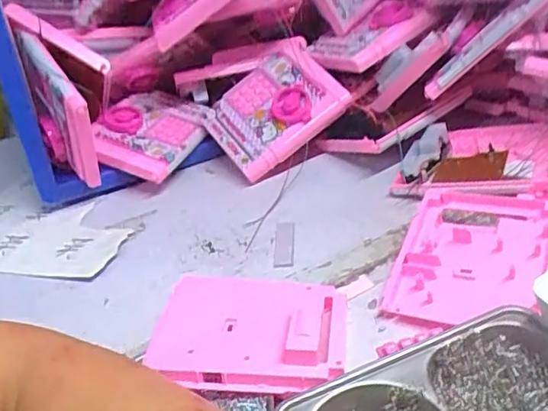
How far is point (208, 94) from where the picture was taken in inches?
31.36

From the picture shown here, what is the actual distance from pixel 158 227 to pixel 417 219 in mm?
281

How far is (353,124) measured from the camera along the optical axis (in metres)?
0.73

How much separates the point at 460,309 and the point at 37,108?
49.9cm

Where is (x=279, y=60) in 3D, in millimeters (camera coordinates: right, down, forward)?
(7, -183, 744)

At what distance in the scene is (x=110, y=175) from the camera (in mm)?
712

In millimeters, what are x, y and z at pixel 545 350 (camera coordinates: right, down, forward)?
(192, 102, 415)

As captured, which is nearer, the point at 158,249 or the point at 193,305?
the point at 193,305

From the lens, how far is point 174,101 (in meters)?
0.80

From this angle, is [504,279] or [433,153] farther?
[433,153]

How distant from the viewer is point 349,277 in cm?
55.7

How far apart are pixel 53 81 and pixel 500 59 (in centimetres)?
51.2

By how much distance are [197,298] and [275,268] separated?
8.8 centimetres

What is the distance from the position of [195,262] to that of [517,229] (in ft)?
1.02

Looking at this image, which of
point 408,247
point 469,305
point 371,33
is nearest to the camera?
point 469,305

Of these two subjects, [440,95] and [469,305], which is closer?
[469,305]

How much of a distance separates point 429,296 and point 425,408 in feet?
0.44

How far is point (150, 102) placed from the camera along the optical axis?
0.84 m

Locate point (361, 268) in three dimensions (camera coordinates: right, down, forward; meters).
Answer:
(0.084, 0.060, 0.562)

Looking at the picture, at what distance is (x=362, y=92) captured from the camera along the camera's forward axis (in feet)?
2.43

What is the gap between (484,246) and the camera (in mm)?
536

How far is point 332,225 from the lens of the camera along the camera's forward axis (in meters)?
0.61

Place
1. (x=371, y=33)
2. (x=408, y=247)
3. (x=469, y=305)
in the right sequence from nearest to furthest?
(x=469, y=305), (x=408, y=247), (x=371, y=33)
